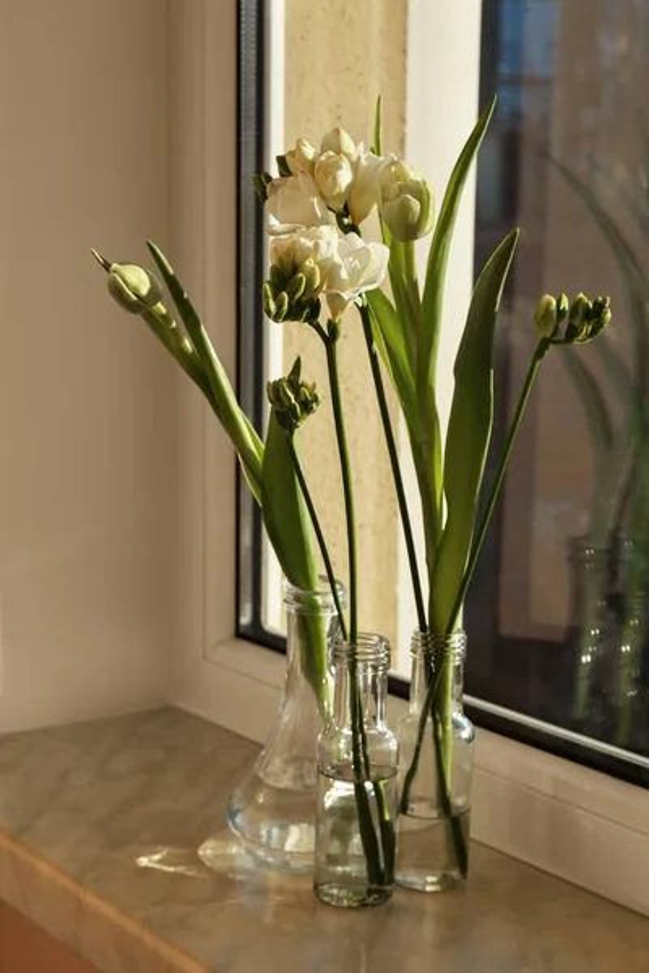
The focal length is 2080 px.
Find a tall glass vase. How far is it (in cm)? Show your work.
Pixel: (292, 743)
Opposite edges: (270, 863), (325, 584)
Apparent span = √((325 - 270)² + (863 - 584)²) = 284 px
True span ≈ 17.0 cm
Distance from the camera = focal length × true span / apparent span = 2080 × 17.0 / 284 = 124.5 cm
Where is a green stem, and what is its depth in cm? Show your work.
Pixel: (354, 634)
Opposite edges: (330, 328), (373, 882)
Apparent span = √((373 - 330)² + (882 - 328)²) = 556 px
True span ≈ 31.3 cm
Distance from the camera = focal length × true span / apparent span = 2080 × 31.3 / 556 = 117.1 cm
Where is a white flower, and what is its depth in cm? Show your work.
Pixel: (354, 271)
Opposite edges: (330, 312), (372, 244)
Apparent span = √((372 - 330)² + (312 - 244)²) = 80 px
True span ≈ 4.2 cm
Distance from the camera = focal length × true span / apparent span = 2080 × 4.2 / 80 = 109.2 cm
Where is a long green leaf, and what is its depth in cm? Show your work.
Pixel: (432, 341)
Opposite edges: (429, 578), (494, 98)
Apparent span = √((494 - 429)² + (578 - 98)²) = 484 px
True span ≈ 26.9 cm
Distance from the camera = focal length × true span / apparent span = 2080 × 26.9 / 484 = 115.6 cm
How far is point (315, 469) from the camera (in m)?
1.50
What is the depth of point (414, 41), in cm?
137.6
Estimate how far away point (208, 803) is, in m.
1.35
